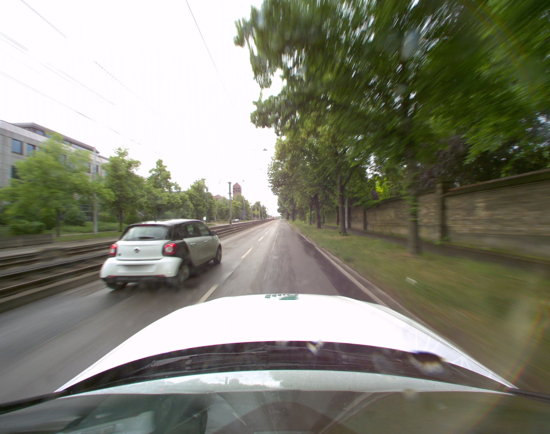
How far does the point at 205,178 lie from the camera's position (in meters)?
51.8

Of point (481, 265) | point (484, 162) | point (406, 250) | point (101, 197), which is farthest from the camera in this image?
point (101, 197)

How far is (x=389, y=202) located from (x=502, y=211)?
7376mm

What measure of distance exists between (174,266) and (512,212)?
32.9 feet

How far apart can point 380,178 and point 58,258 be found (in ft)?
59.9

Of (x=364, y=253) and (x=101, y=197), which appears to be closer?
(x=364, y=253)

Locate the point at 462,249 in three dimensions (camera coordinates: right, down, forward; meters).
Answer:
(6.66, 1.23, 7.47)

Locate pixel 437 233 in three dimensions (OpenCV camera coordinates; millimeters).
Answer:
(7243, 799, 9415)

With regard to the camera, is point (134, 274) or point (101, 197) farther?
point (101, 197)

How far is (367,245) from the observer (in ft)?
27.4

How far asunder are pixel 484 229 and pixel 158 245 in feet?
34.6

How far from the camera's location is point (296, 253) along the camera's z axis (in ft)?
27.4

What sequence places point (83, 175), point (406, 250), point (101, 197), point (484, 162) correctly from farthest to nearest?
point (101, 197)
point (83, 175)
point (484, 162)
point (406, 250)

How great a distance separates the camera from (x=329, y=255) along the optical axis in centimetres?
750

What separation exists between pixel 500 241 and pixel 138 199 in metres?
31.6

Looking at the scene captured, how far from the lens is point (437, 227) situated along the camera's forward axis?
939 centimetres

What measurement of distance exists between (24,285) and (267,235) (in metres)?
13.3

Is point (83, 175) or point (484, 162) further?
point (83, 175)

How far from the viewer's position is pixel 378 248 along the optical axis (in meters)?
7.88

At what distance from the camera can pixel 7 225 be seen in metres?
20.8

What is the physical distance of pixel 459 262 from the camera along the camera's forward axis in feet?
16.6

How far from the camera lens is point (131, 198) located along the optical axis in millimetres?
25650

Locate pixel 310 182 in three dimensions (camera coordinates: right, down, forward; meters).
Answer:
(2.34, -2.43, 15.31)
